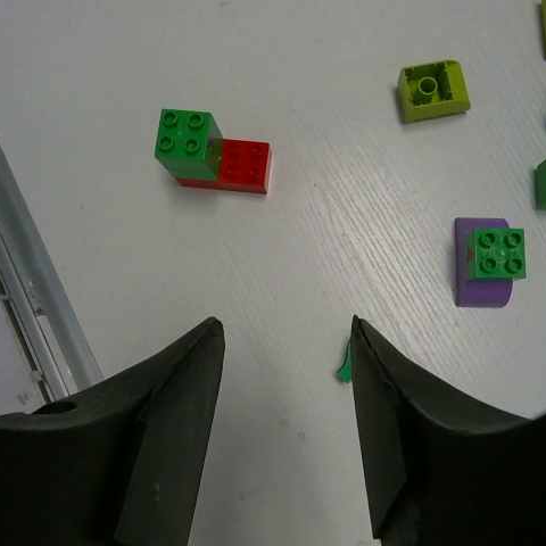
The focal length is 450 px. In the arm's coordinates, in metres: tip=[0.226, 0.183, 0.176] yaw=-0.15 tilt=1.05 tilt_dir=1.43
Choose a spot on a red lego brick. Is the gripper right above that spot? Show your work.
Red lego brick: at (245, 159)
Going straight down, the gripper lands at: (299, 342)
Gap right in the image: about -0.038 m
Gap up in the image: about 0.125 m
Image right, in the arm's axes = (cos(yaw), sin(yaw)) = (cos(-0.15), sin(-0.15)) = (0.989, -0.149)
Image up, in the arm's axes = (-sin(yaw), cos(yaw)) = (0.149, 0.989)
Move = gap right * image right + gap up * image up = -0.038 * (0.989, -0.149) + 0.125 * (0.149, 0.989) = (-0.019, 0.129) m
Target = tip + move = (0.226, 0.183) + (-0.019, 0.129) = (0.207, 0.312) m
Distance to move = sqrt((-0.019)^2 + 0.129^2) = 0.130 m
Lined up (within 0.02 m)? 0.130 >= 0.02, so no
